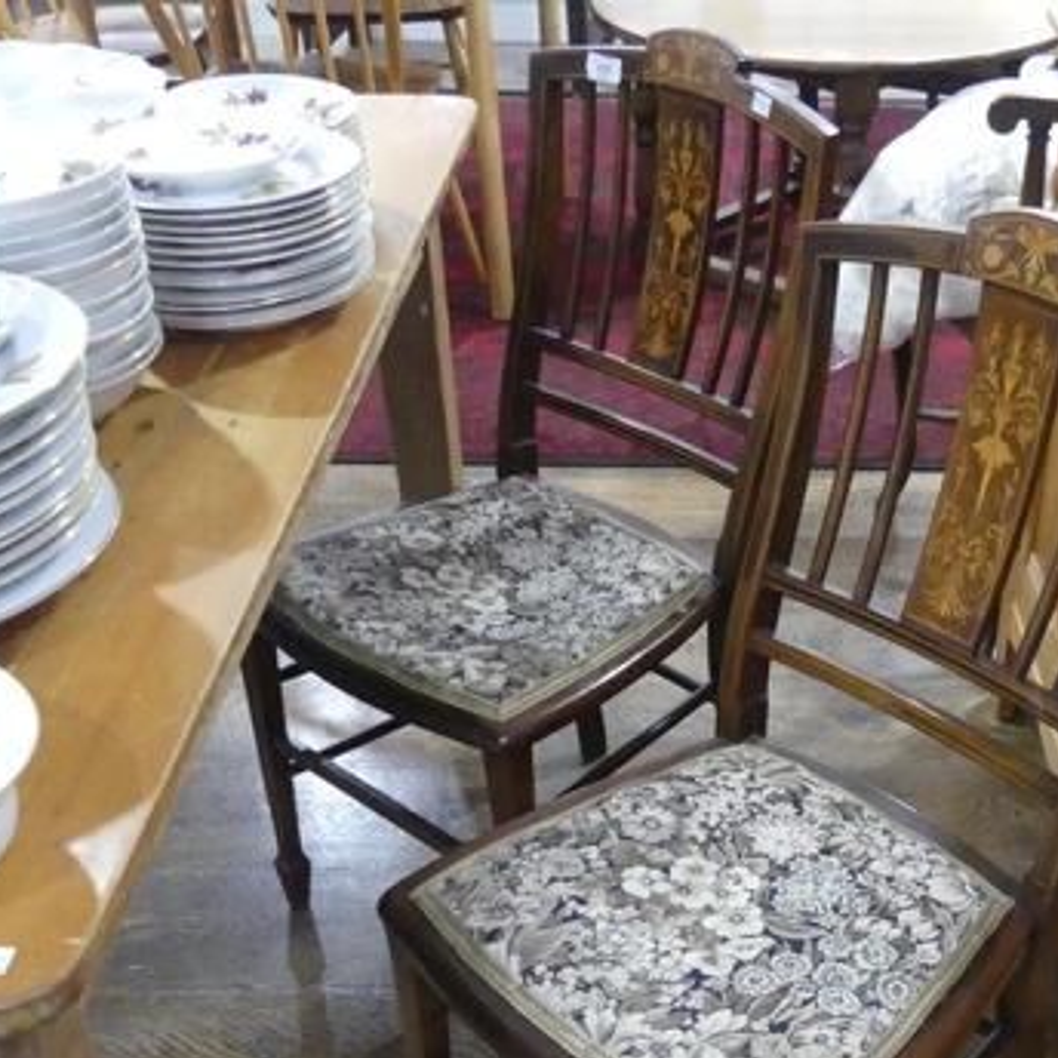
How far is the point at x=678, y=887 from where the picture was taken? Close to 2.20 m.
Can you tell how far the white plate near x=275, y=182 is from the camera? I'd estimate 2.25 m.
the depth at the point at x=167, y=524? Roughly 1.98 m from the viewpoint.
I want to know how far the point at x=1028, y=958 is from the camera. Around 2.25 m.
